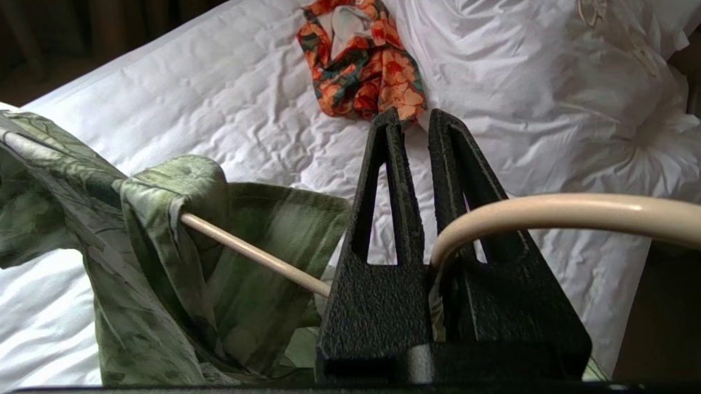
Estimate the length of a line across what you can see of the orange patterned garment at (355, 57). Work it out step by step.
Actual size ≈ 22.1 cm
Edge pixels: (311, 72), (401, 43)
Size in pixels = √((401 - 311)² + (72 - 43)²) = 95 px
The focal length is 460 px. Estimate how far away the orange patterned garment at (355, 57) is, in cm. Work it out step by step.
Distance from the camera = focal length × actual size / size in pixels = 460 × 22.1 / 95 = 107.0 cm
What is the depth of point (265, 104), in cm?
100.0
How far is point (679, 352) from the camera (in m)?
1.679
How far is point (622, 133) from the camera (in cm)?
100.4
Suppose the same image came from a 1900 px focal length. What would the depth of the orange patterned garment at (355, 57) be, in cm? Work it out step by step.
Distance from the camera = focal length × actual size / size in pixels = 1900 × 22.1 / 95 = 442.0 cm
